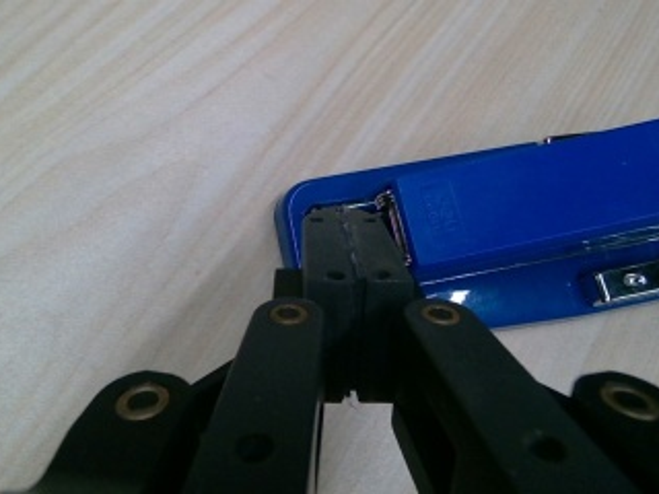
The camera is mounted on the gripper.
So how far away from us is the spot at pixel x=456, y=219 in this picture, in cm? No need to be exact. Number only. 12
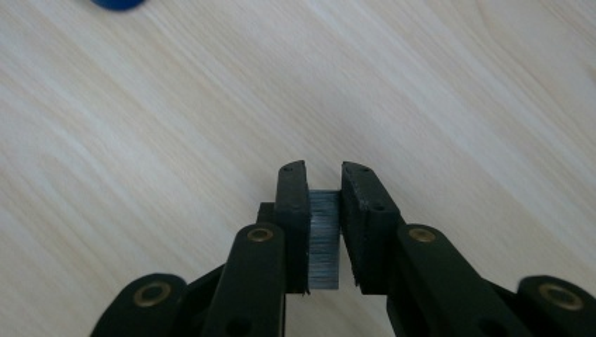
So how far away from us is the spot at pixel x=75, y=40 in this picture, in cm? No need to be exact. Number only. 13
